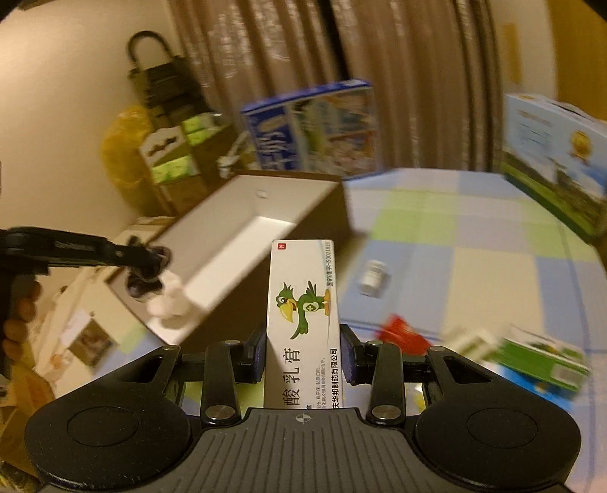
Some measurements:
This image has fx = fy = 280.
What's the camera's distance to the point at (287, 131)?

Roughly 21.7 in.

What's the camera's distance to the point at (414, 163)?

Roughly 55.5 in.

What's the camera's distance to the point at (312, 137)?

Roughly 22.2 in.

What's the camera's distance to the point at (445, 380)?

Roughly 2.6 in.

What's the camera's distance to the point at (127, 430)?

Roughly 1.7 in.

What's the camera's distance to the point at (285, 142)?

Roughly 22.4 in.

